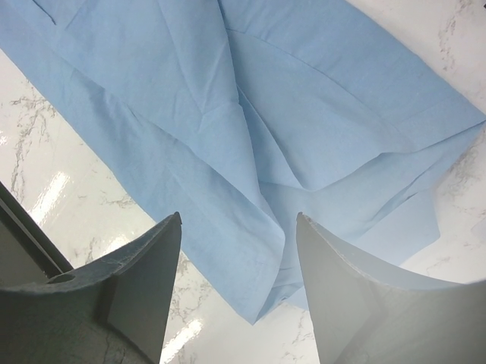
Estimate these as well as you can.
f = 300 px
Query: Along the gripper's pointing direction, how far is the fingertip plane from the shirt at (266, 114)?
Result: approx. 14.7 cm
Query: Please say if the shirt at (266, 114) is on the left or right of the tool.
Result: right
